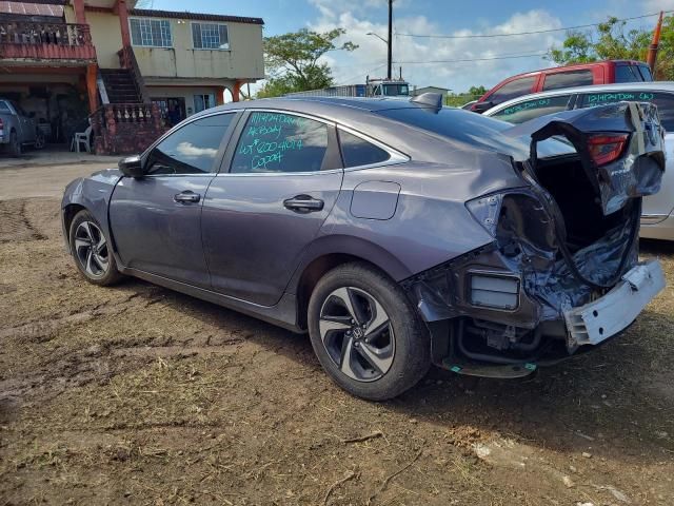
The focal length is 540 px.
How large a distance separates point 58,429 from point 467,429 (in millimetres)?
2048

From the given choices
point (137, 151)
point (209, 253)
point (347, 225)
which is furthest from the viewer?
point (137, 151)

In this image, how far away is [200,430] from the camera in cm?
272

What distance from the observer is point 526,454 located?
251 centimetres

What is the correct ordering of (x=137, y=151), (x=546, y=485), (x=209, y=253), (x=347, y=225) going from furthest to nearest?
(x=137, y=151) → (x=209, y=253) → (x=347, y=225) → (x=546, y=485)

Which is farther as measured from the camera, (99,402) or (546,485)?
(99,402)

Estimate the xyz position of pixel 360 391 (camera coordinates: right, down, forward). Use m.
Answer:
(0.13, 0.74, 2.93)

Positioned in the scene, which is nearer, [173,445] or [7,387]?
[173,445]

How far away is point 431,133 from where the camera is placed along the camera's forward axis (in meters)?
2.88

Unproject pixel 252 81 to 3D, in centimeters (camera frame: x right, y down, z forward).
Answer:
(-437, -881, 2806)

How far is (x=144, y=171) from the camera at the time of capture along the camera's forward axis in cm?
411

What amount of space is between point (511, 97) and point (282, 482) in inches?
347

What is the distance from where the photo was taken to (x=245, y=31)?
27.0 metres

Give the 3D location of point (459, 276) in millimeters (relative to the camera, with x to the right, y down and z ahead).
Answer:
(556, 107, 2471)

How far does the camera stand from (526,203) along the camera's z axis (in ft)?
8.03

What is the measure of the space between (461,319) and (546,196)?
70cm

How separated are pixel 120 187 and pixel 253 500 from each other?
290 cm

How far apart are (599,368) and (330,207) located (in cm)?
191

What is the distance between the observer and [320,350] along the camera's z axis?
10.2 ft

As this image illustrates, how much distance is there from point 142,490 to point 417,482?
117cm

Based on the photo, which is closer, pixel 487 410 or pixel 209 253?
pixel 487 410

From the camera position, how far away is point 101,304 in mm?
4438

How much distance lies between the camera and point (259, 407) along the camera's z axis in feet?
9.61
